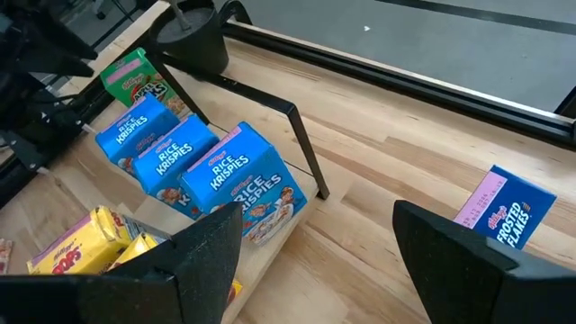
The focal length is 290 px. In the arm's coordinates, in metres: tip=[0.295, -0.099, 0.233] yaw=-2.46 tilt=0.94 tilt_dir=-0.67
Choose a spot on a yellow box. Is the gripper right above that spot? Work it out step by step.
Yellow box: at (86, 248)
Going straight down, the gripper lands at: (370, 293)
Offset right in the image ≈ -0.197 m
Offset up in the image ≈ 0.016 m
Image right, in the arm's axes = (cos(yaw), sin(yaw)) = (cos(-2.46), sin(-2.46)) = (-0.777, -0.630)
Image up, in the arm's axes = (-sin(yaw), cos(yaw)) = (0.630, -0.777)
Move = offset right × image right + offset up × image up = -0.197 × (-0.777, -0.630) + 0.016 × (0.630, -0.777) = (0.163, 0.112) m
Target = tip + move = (0.295, -0.099) + (0.163, 0.112) = (0.458, 0.013) m
Distance to move = √(0.163² + 0.112²) = 0.198 m
Lined up (within 0.02 m)? 0.198 ≥ 0.02, so no
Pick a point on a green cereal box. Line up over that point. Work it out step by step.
Green cereal box: at (130, 77)
Going straight down, the gripper lands at: (370, 293)
Offset right in the image ≈ -0.294 m
Offset up in the image ≈ 0.282 m
Image right, in the arm's axes = (cos(yaw), sin(yaw)) = (cos(-2.46), sin(-2.46)) = (-0.777, -0.630)
Image up, in the arm's axes = (-sin(yaw), cos(yaw)) = (0.630, -0.777)
Move = offset right × image right + offset up × image up = -0.294 × (-0.777, -0.630) + 0.282 × (0.630, -0.777) = (0.406, -0.034) m
Target = tip + move = (0.295, -0.099) + (0.406, -0.034) = (0.701, -0.133) m
Distance to move = √(0.406² + (-0.034)²) = 0.407 m
Lined up already (within 0.02 m)? 0.407 ≥ 0.02, so no
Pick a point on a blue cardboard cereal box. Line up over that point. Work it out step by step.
Blue cardboard cereal box: at (507, 206)
Going straight down, the gripper lands at: (370, 293)
Offset right in the image ≈ 0.108 m
Offset up in the image ≈ 0.038 m
Image right, in the arm's axes = (cos(yaw), sin(yaw)) = (cos(-2.46), sin(-2.46)) = (-0.777, -0.630)
Image up, in the arm's axes = (-sin(yaw), cos(yaw)) = (0.630, -0.777)
Move = offset right × image right + offset up × image up = 0.108 × (-0.777, -0.630) + 0.038 × (0.630, -0.777) = (-0.060, -0.098) m
Target = tip + move = (0.295, -0.099) + (-0.060, -0.098) = (0.235, -0.197) m
Distance to move = √((-0.060)² + (-0.098)²) = 0.115 m
Lined up already (within 0.02 m)? 0.115 ≥ 0.02, so no
